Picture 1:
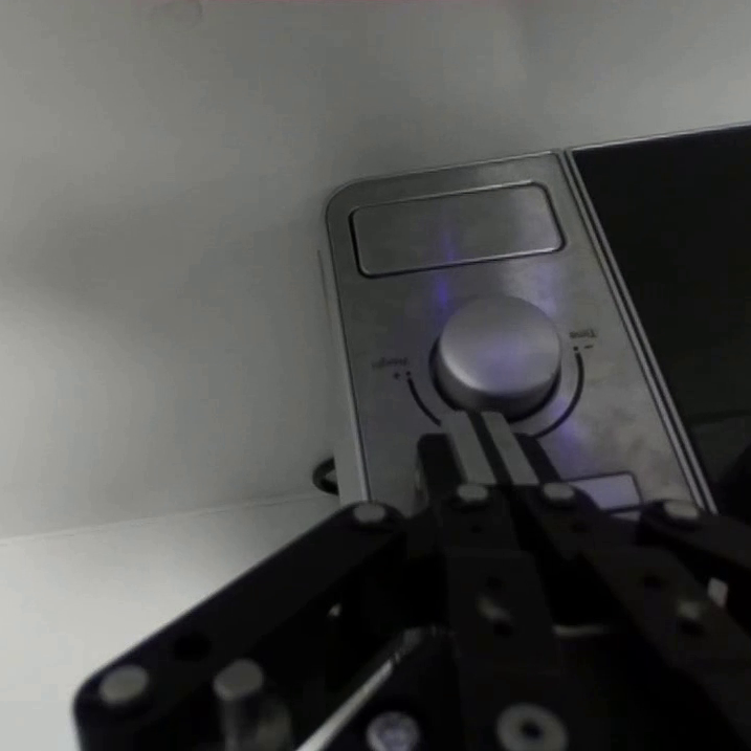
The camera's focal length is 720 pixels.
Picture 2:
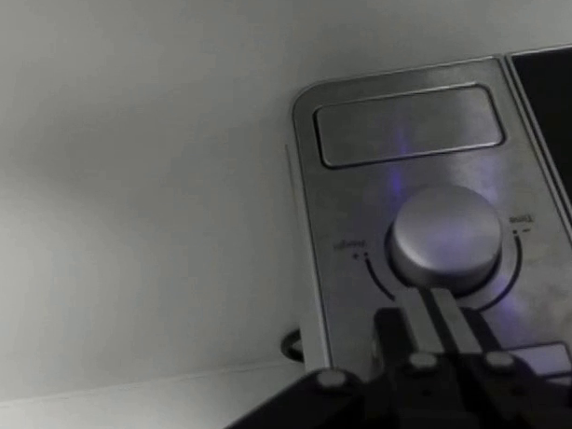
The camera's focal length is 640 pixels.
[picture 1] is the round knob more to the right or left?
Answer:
right
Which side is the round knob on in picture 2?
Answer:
right
